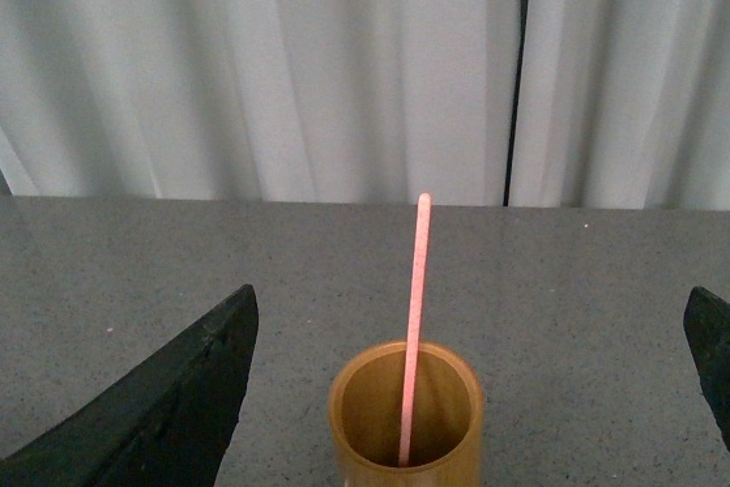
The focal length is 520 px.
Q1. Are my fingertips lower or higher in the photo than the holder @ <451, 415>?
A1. higher

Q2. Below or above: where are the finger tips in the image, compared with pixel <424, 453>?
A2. above

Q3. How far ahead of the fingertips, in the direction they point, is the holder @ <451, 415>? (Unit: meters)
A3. 0.11

